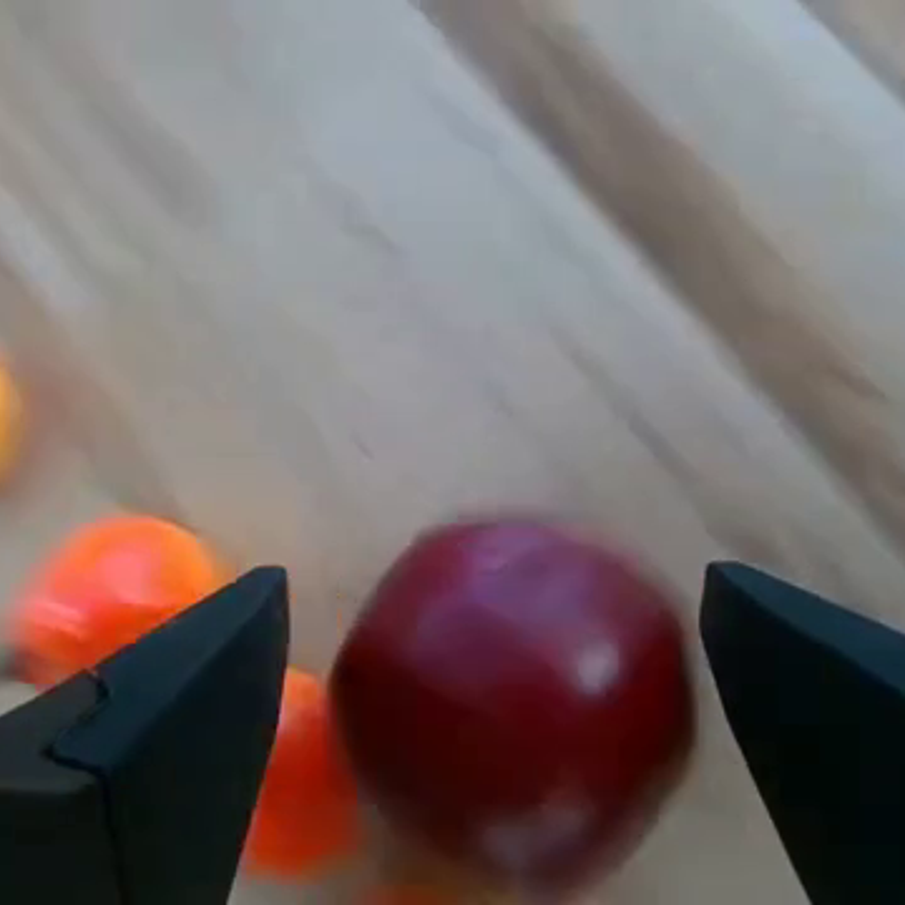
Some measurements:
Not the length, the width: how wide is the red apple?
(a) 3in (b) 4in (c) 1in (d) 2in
(d) 2in
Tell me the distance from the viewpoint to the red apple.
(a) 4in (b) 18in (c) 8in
(a) 4in
